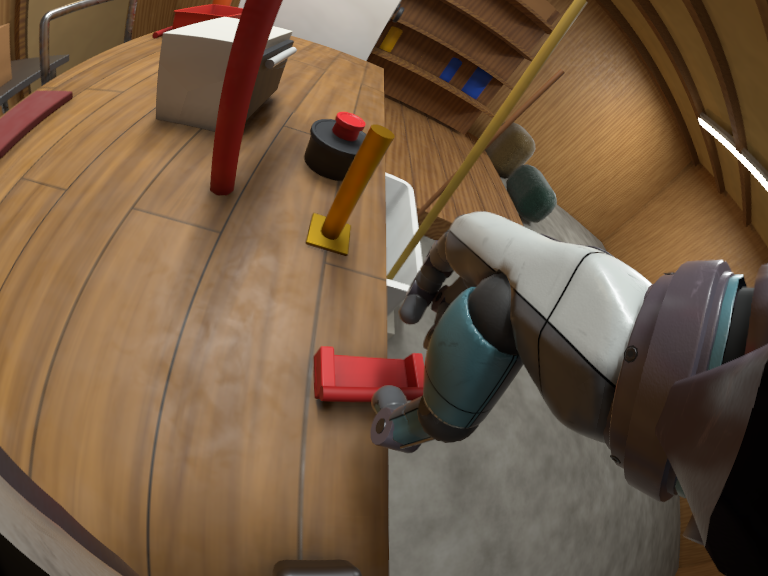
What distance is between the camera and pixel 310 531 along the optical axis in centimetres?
18.1

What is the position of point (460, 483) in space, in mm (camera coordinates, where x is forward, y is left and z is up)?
(1034, -332, -848)

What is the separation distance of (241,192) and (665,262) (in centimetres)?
617.4

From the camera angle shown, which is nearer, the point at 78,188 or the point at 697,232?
the point at 78,188

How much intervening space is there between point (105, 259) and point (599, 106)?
486.9 centimetres

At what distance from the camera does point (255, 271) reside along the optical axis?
0.294m

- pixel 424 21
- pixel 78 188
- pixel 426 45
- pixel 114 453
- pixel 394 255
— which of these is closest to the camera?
pixel 114 453

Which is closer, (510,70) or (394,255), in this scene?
(394,255)

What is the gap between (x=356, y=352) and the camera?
300 millimetres

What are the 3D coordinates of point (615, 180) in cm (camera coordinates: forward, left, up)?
(368.9, -402.9, 187.1)

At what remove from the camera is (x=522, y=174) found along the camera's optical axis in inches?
108.90

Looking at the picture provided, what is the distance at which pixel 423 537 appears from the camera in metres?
0.836

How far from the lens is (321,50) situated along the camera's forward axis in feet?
2.976

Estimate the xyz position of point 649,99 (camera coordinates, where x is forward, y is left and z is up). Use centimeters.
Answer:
(235.3, -396.2, 281.3)

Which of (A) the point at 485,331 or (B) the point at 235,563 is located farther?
(B) the point at 235,563

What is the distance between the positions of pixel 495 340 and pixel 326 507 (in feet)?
0.732

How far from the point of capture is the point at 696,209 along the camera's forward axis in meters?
2.891

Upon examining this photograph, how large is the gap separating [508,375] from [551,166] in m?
4.784

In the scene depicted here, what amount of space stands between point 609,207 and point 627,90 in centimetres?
235.7

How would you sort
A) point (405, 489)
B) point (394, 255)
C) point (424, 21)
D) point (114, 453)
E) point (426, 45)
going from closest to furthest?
point (114, 453) < point (405, 489) < point (394, 255) < point (424, 21) < point (426, 45)

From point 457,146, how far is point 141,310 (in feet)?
9.930

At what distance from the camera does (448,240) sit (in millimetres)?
146

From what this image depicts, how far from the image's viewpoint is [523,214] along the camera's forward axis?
2773mm
